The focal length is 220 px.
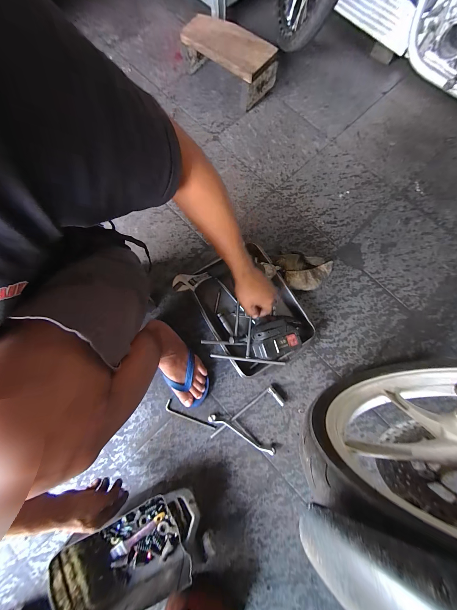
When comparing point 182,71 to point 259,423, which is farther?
point 182,71

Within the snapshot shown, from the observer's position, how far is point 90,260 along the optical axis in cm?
33.4

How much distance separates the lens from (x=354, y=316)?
2.141ft

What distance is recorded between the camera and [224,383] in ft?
2.02

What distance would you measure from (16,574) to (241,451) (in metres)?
0.59

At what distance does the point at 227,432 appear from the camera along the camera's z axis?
58.6cm

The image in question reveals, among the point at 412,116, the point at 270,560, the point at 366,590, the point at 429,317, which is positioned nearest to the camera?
the point at 366,590

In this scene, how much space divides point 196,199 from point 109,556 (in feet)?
2.64

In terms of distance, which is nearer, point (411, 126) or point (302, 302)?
point (302, 302)

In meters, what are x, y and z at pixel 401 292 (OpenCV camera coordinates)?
(0.525, -0.038, 0.665)

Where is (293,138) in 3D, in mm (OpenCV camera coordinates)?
(229, -585, 770)

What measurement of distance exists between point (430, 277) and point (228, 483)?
83.4 centimetres

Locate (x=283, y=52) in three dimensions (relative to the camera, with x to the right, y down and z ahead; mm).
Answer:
(203, -927, 805)

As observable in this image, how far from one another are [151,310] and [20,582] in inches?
27.52

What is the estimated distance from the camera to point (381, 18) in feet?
2.56

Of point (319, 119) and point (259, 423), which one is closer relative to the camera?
point (259, 423)

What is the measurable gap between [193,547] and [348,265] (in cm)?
80.3

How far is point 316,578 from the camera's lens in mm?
525

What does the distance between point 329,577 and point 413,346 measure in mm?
614

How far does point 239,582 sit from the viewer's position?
518 mm

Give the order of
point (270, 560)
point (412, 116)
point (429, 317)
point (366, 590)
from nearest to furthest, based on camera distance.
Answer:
1. point (366, 590)
2. point (270, 560)
3. point (429, 317)
4. point (412, 116)

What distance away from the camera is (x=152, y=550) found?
51.7 cm

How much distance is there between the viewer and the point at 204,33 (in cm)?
72.4
